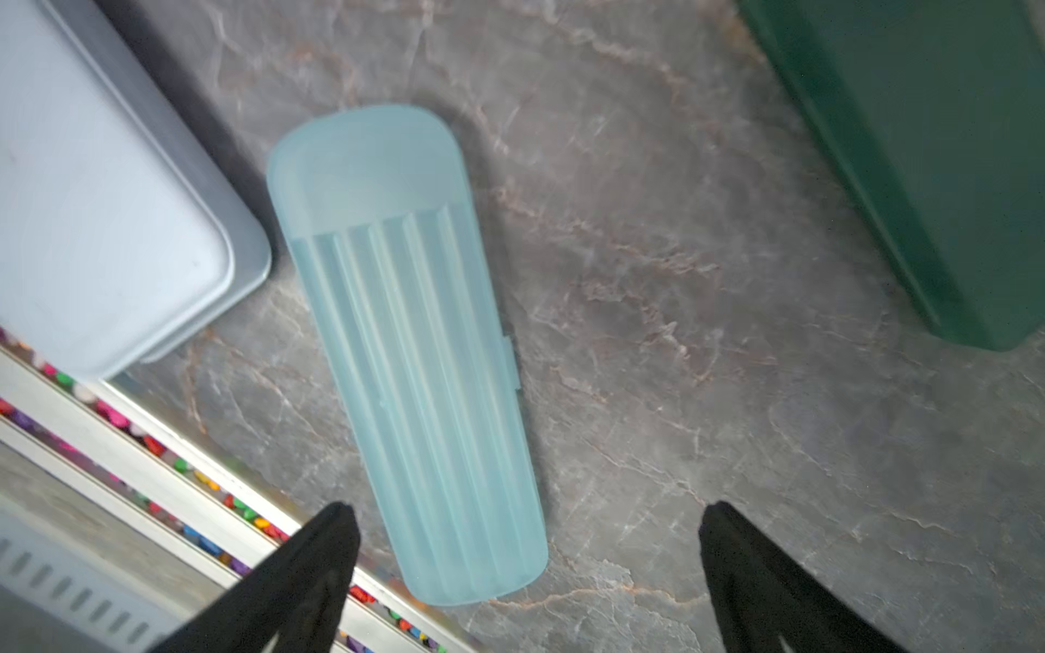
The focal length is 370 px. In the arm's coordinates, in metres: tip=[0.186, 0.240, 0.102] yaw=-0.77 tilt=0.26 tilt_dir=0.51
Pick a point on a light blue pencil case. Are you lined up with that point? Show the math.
Light blue pencil case: pixel (368, 180)
Spot straight below the gripper: (512, 398)
Error right in the image ≈ -0.055 m
Error up in the image ≈ 0.089 m
Image right, in the arm's axes = (cos(yaw), sin(yaw)) = (cos(-0.77), sin(-0.77)) = (0.718, -0.696)
Image up, in the arm's axes = (-sin(yaw), cos(yaw)) = (0.696, 0.718)
Move = error right × image right + error up × image up = -0.055 × (0.718, -0.696) + 0.089 × (0.696, 0.718) = (0.022, 0.102) m
New position = tip + move = (0.186, 0.240) + (0.022, 0.102) = (0.208, 0.342) m
Distance to move = √(0.022² + 0.102²) = 0.104 m
Lined up (within 0.02 m)? 0.104 ≥ 0.02, so no
